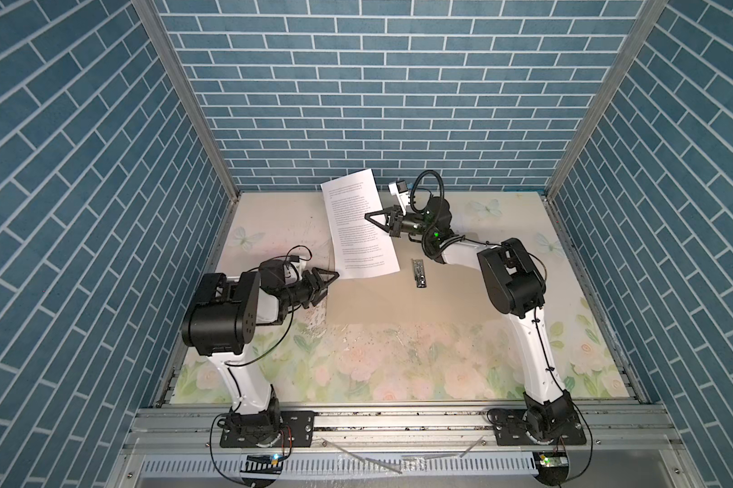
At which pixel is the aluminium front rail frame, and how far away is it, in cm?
(351, 447), 74.0 cm
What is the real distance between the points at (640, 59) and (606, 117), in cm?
16.9
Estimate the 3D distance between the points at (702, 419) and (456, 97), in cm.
94.7
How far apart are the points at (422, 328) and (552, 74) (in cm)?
80.1
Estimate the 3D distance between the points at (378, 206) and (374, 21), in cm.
46.4
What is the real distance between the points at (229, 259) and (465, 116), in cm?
87.4
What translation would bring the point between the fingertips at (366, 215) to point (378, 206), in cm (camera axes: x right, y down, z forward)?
3.5, -2.5, -0.7
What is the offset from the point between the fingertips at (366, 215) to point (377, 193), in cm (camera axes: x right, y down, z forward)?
3.1, -6.1, -1.9
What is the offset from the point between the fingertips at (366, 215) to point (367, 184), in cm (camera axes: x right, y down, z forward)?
0.4, -8.4, -1.8
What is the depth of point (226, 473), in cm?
70.2
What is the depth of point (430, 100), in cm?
99.9
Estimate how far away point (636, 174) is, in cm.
86.4
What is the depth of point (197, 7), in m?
0.81
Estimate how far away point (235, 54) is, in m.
0.90
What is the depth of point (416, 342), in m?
0.88
